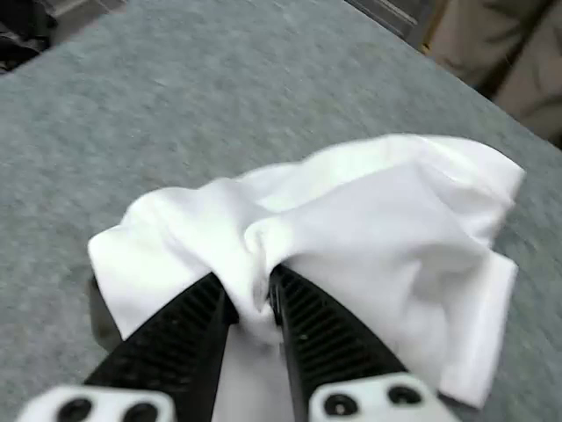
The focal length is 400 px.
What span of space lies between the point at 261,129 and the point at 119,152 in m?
0.117

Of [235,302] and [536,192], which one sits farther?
[536,192]

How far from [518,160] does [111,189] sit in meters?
0.325

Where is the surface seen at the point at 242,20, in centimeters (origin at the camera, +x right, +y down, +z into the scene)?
(-2.7, -18.1, 39.3)

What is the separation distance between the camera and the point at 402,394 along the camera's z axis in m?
0.076

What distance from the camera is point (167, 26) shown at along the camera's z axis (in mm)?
387

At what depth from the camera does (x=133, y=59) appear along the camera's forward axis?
1.208ft

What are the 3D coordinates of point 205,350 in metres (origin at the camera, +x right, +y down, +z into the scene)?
(-0.015, 0.033, 0.092)

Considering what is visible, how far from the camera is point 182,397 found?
0.078 meters

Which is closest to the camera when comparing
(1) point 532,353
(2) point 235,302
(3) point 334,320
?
(3) point 334,320

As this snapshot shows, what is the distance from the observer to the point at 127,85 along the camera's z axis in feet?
1.164

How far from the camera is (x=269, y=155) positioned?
32.6 cm

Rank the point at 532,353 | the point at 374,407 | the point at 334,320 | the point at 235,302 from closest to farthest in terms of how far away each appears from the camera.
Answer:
the point at 374,407 → the point at 334,320 → the point at 235,302 → the point at 532,353

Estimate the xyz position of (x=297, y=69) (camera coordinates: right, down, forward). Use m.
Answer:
(0.024, -0.125, 0.368)

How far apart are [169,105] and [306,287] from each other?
27.5 cm

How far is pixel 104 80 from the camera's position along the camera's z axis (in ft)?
1.172

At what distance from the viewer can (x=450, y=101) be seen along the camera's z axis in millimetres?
353

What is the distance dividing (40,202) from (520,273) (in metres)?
0.355

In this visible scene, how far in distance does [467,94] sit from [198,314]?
13.47 inches

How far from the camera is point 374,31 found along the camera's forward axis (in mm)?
389

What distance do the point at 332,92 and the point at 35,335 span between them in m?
0.294

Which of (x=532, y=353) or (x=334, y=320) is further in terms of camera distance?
(x=532, y=353)

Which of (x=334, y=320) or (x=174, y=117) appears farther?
(x=174, y=117)
